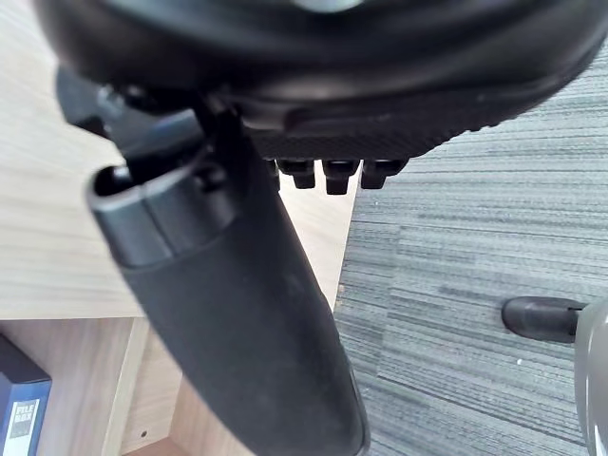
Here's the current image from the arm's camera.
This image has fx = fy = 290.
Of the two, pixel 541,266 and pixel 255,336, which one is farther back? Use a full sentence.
From the camera's viewpoint, the farther of pixel 541,266 and pixel 255,336 is pixel 541,266.
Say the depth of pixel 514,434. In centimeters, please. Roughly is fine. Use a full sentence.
The distance from the camera to pixel 514,434 is 49 cm.
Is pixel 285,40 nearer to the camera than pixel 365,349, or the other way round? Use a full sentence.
Comparing how far pixel 365,349 and pixel 285,40 are from the camera, the nearer is pixel 285,40.
